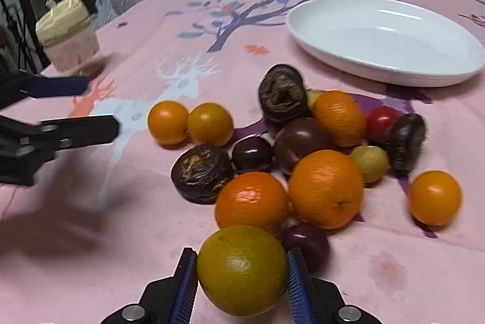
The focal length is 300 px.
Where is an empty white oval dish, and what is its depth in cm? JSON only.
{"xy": [384, 40], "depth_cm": 33.1}
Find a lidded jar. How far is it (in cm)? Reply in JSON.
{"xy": [69, 40], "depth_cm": 32.7}
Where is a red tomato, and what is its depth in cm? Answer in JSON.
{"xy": [382, 120], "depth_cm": 20.2}
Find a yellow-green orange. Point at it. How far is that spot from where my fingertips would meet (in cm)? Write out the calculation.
Where the fingertips would meet: pixel (245, 263), depth: about 12.9 cm
Yellow-green orange: pixel (242, 268), depth: about 10.3 cm
Forward = object depth - fingertip depth = 10.3 - 12.9 = -2.6 cm
Right of the fingertips: about -0.1 cm
Down from the fingertips: about -0.6 cm
Total distance = sqrt(forward^2 + right^2 + down^2) = sqrt((-2.6)^2 + (-0.1)^2 + (-0.6)^2) = 2.7 cm
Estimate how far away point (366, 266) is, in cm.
15.6
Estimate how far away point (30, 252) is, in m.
0.197
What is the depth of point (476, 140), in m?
0.201
